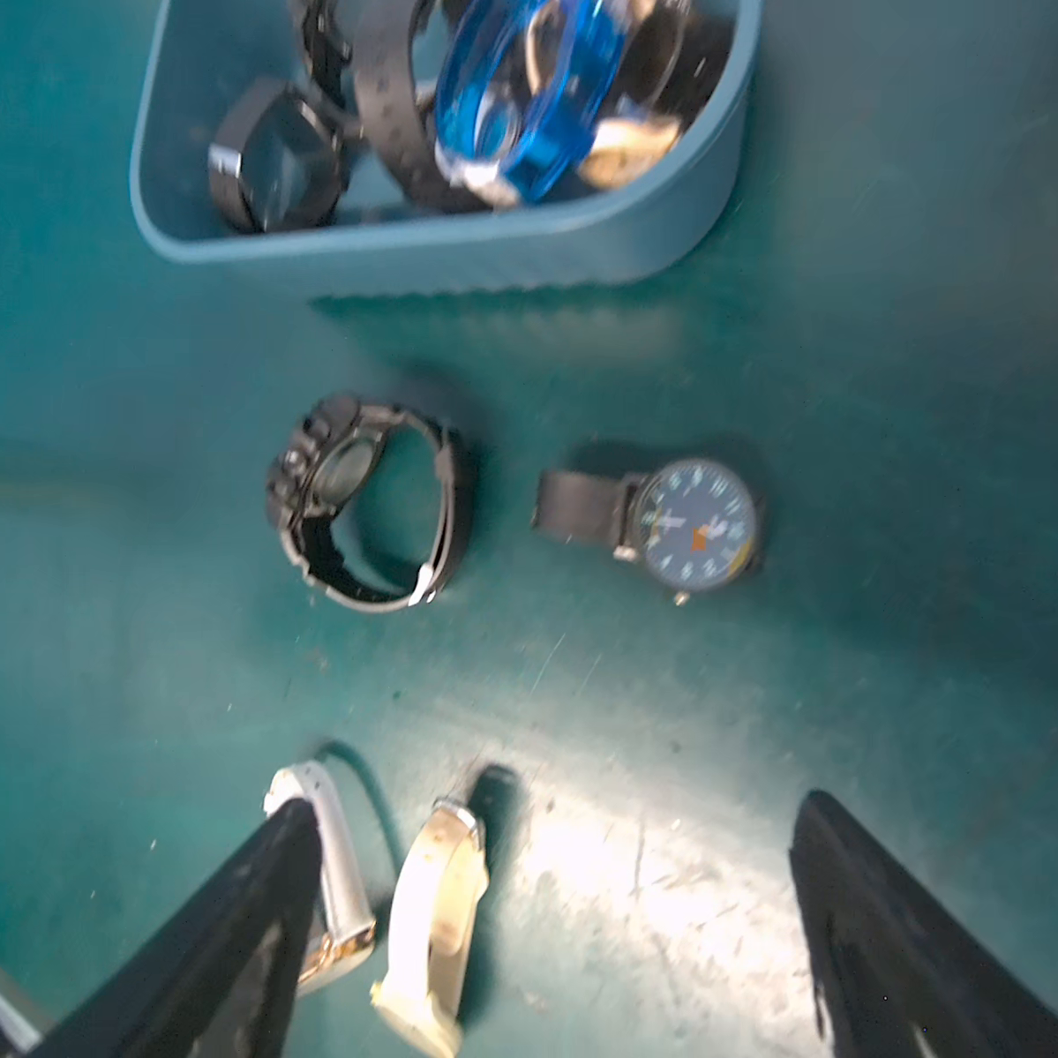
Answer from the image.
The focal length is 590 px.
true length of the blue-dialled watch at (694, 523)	67 millimeters
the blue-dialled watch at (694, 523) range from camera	189 millimeters
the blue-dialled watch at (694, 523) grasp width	34 millimeters
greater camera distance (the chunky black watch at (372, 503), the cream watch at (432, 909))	The chunky black watch
